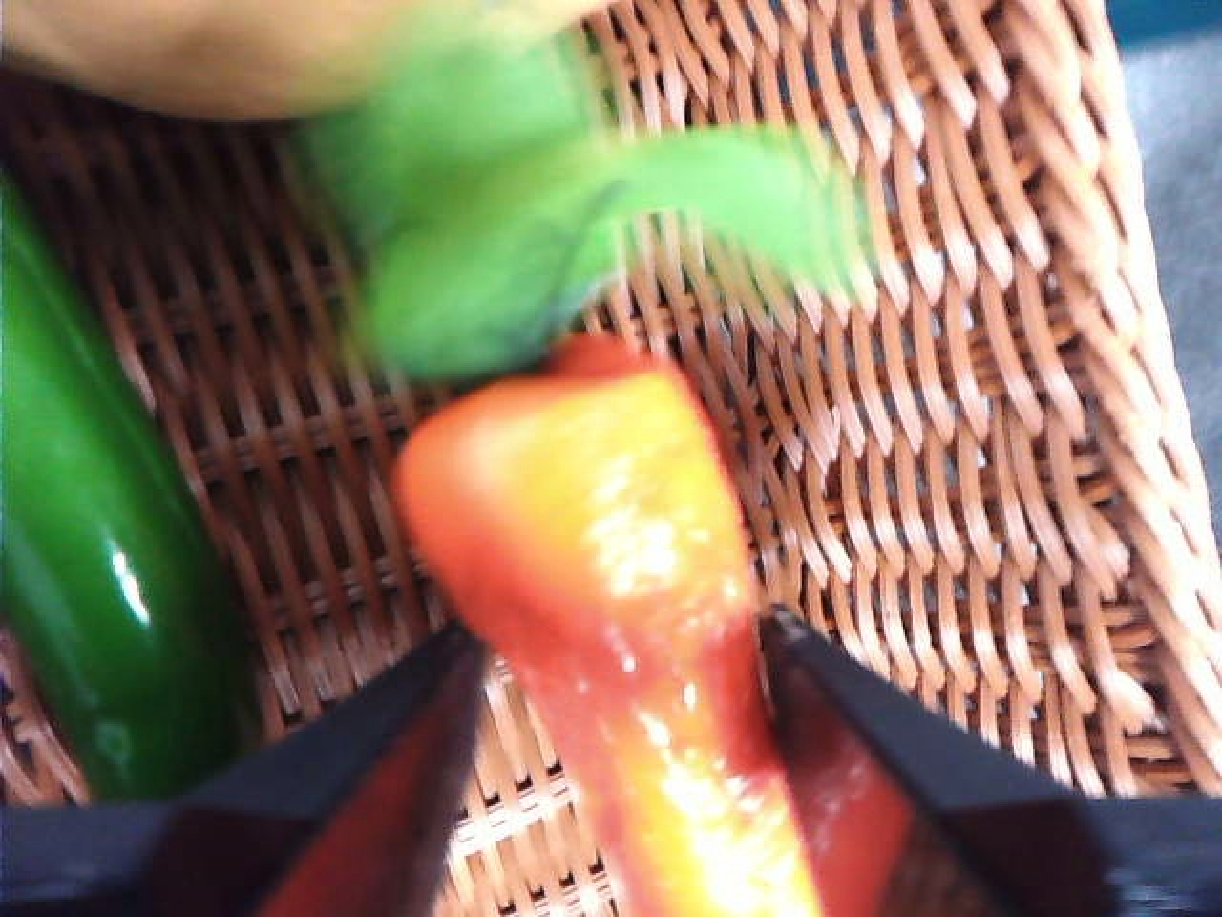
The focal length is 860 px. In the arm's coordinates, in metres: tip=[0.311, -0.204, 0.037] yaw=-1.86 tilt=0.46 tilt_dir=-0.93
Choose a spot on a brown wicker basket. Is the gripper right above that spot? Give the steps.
Brown wicker basket: at (969, 476)
Going straight down, the gripper lands at: (624, 635)
Gap right in the image ≈ 0.050 m
Gap up in the image ≈ 0.023 m
Image right, in the arm's axes = (cos(yaw), sin(yaw)) = (cos(-1.86), sin(-1.86)) = (-0.285, -0.958)
Image up, in the arm's axes = (-sin(yaw), cos(yaw)) = (0.958, -0.285)
Move = gap right × image right + gap up × image up = 0.050 × (-0.285, -0.958) + 0.023 × (0.958, -0.285) = (0.008, -0.054) m
Goal = tip + move = (0.311, -0.204) + (0.008, -0.054) = (0.319, -0.258) m
Distance to move = √(0.008² + (-0.054)²) = 0.055 m
Lined up (within 0.02 m)? 0.055 ≥ 0.02, so no
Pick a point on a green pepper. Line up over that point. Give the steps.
Green pepper: at (117, 597)
Going straight down, the gripper lands at: (624, 635)
Gap right in the image ≈ -0.065 m
Gap up in the image ≈ 0.011 m
Image right, in the arm's axes = (cos(yaw), sin(yaw)) = (cos(-1.86), sin(-1.86)) = (-0.285, -0.958)
Image up, in the arm's axes = (-sin(yaw), cos(yaw)) = (0.958, -0.285)
Move = gap right × image right + gap up × image up = -0.065 × (-0.285, -0.958) + 0.011 × (0.958, -0.285) = (0.029, 0.059) m
Goal = tip + move = (0.311, -0.204) + (0.029, 0.059) = (0.340, -0.145) m
Distance to move = √(0.029² + 0.059²) = 0.066 m
Lined up to begin with (within 0.02 m)? 0.066 ≥ 0.02, so no
